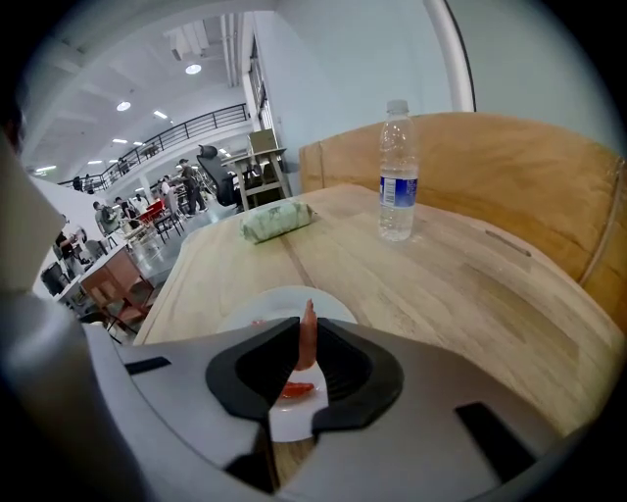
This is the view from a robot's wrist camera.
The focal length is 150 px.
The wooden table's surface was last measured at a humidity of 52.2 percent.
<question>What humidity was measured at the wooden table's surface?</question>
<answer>The humidity measured at the table's surface was 52.2 percent.</answer>
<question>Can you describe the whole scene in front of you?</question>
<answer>My black-tipped gripper is holding a thin reddish-pink item over a white plate on a wooden table, with another reddish piece below it. A clear plastic bottle with a blue and white label and a pale green wrapped bundle also stand or lie on the table. Behind it is a large bright indoor space with people, chairs and a railed upper level.</answer>
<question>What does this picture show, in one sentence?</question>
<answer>It shows a gripper holding a small reddish item above a white plate on a wooden table in a large, busy indoor space.</answer>
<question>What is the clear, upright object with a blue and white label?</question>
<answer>A plastic water bottle.</answer>
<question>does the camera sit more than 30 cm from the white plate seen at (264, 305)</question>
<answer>No</answer>
